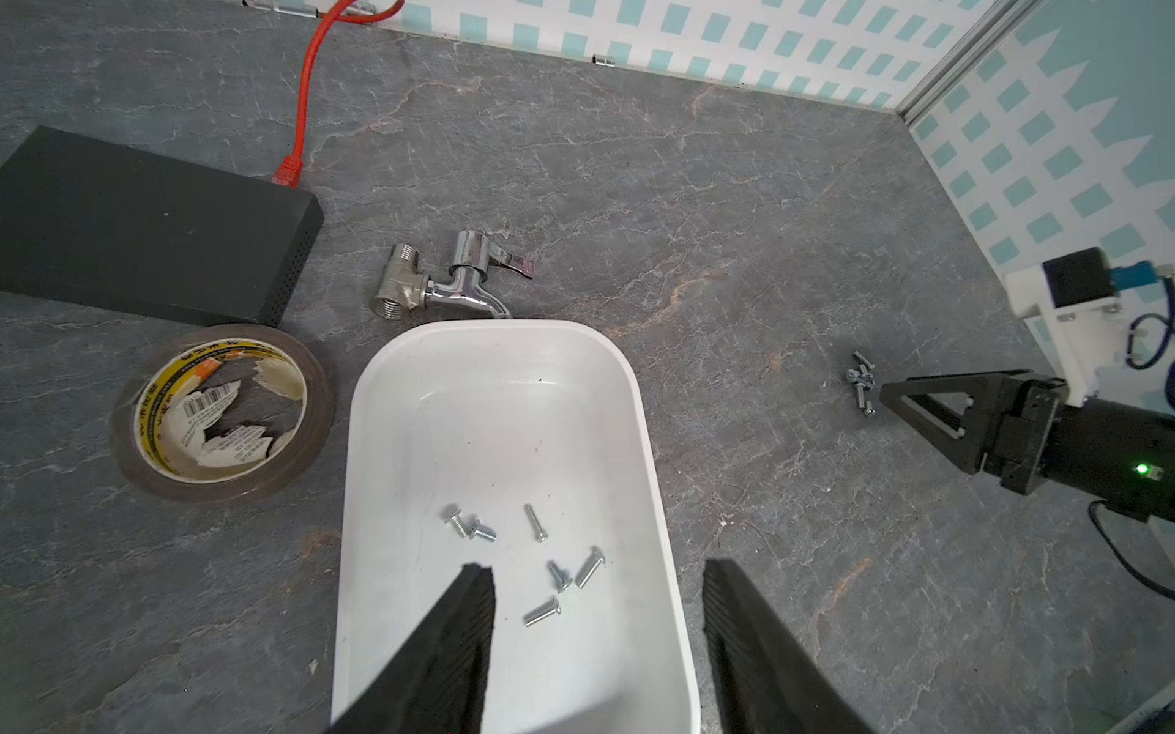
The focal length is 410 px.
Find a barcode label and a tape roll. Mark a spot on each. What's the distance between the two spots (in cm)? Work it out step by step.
Barcode label: at (197, 404), depth: about 24.1 cm
Tape roll: at (161, 470), depth: about 21.5 cm
Gap in the image plane: about 3.0 cm
Depth gap = 24.1 - 21.5 = 2.6 cm
Total distance = sqrt(gap in the image plane^2 + depth gap^2) = sqrt(3.0^2 + 2.6^2) = 4.0 cm
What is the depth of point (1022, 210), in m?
0.622
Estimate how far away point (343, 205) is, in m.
0.326
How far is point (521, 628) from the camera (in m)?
0.247
